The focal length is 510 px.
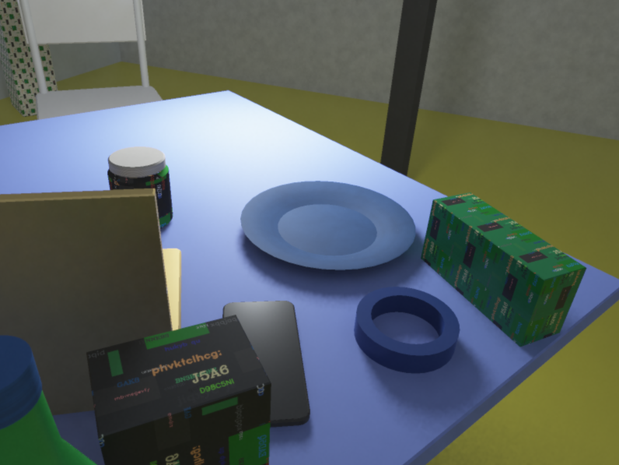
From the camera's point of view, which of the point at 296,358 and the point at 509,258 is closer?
the point at 296,358

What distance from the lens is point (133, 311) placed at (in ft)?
1.225

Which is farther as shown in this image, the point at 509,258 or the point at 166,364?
the point at 509,258

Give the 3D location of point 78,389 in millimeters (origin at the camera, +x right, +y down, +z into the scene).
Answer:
(-188, 127, 414)

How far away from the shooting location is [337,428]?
0.436 m

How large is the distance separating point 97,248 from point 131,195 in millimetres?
48

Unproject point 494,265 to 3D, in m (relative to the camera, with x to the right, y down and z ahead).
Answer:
(0.199, 0.035, 0.548)

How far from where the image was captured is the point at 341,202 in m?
0.778

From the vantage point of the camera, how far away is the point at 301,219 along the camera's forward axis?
73.2cm

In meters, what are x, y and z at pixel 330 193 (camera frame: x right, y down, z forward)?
(0.033, -0.060, 0.791)

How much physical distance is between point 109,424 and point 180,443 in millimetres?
42

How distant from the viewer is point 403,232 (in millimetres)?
695

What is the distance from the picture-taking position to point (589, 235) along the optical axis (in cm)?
218.1

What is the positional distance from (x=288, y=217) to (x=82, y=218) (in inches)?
17.01

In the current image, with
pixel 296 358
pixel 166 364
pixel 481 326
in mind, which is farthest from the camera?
pixel 481 326

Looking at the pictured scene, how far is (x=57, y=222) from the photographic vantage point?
0.314 meters

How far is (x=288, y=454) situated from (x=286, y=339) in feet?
0.409

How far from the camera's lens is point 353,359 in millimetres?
507

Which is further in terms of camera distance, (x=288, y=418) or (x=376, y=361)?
(x=376, y=361)

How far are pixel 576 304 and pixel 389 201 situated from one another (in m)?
0.287

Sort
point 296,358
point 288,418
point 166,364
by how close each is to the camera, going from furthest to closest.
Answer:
point 296,358 → point 288,418 → point 166,364

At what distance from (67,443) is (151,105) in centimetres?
102.0

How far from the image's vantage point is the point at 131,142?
945mm
